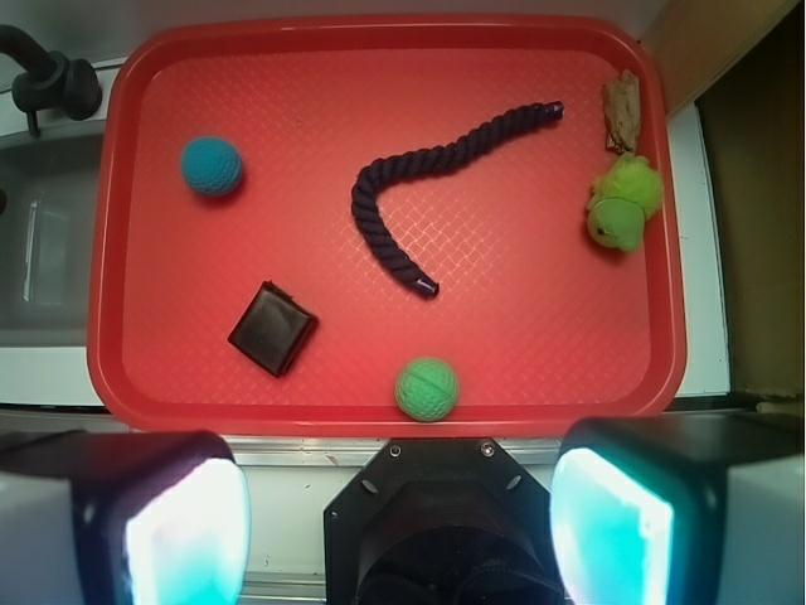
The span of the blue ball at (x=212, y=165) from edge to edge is 3.9 cm.
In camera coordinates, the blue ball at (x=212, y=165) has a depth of 27.0 cm.
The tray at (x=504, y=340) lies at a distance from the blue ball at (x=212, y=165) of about 22.8 cm.
